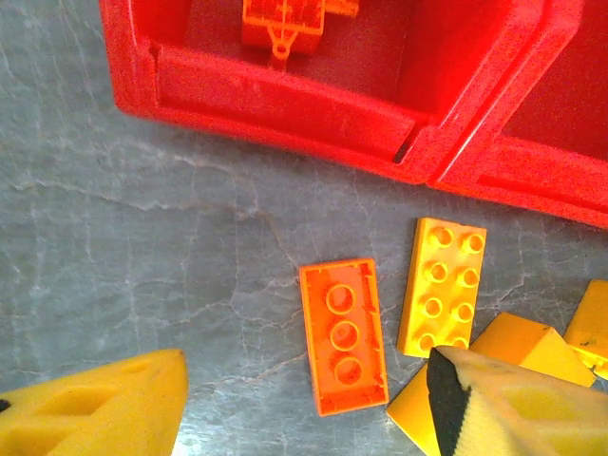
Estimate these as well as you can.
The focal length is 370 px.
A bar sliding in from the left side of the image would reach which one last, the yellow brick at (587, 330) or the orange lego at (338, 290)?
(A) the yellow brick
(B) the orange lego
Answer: (A)
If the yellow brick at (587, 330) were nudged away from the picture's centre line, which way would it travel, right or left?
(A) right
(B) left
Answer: (A)
